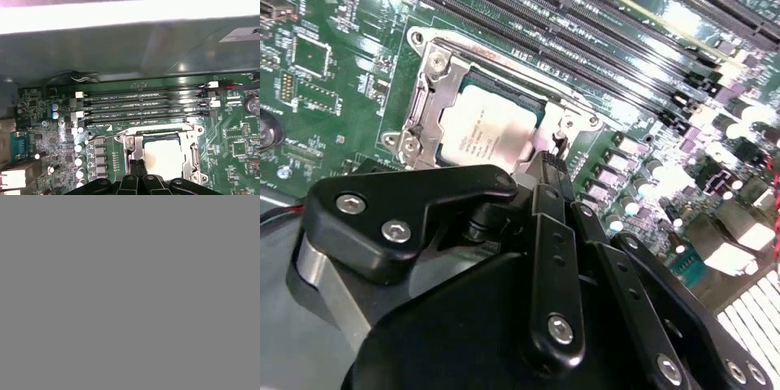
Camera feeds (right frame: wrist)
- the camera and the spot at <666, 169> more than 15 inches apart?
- nope
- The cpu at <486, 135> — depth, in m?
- I'd estimate 0.163 meters.
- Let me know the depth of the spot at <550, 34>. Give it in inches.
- Maybe 5.6 inches.
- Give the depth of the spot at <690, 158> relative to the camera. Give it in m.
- Its depth is about 0.176 meters.
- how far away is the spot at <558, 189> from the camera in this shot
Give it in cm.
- That's 13.4 centimeters.
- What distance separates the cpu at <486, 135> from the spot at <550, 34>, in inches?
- About 2.2 inches, straight-line.
